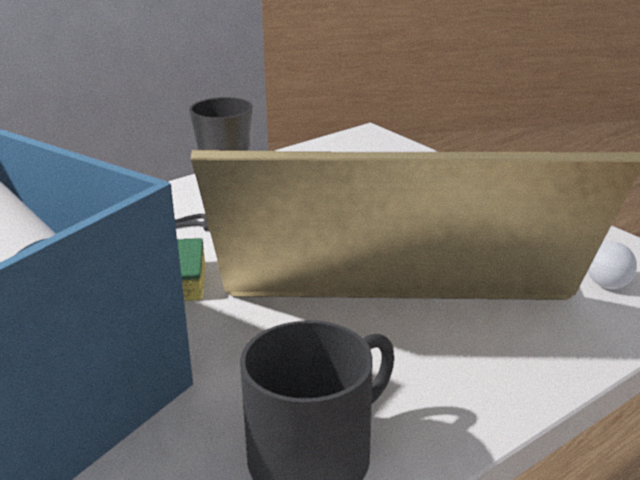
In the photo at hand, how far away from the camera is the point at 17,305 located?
451 millimetres

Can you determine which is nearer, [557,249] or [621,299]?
[557,249]

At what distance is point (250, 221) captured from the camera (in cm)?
61.8

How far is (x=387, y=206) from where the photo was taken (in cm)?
59.6

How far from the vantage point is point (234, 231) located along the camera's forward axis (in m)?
0.63

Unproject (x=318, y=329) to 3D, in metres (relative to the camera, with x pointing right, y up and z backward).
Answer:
(-0.001, -0.060, -0.540)

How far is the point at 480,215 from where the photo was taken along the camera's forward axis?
603mm

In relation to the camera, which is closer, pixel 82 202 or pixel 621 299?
pixel 82 202

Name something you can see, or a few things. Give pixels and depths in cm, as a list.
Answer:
- ball (613, 265): 70.1 cm
- laptop (410, 221): 61.2 cm

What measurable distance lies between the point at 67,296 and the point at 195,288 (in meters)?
0.23

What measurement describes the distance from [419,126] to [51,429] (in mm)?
3128

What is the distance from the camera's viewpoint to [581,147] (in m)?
3.37

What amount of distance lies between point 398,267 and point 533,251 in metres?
0.11

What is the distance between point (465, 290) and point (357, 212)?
0.507ft

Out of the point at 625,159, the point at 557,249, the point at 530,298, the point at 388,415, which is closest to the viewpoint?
the point at 625,159

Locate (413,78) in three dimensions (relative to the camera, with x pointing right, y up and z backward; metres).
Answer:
(0.398, 0.687, -3.396)

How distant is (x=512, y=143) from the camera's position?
11.198 feet

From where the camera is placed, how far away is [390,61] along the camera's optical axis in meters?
3.35
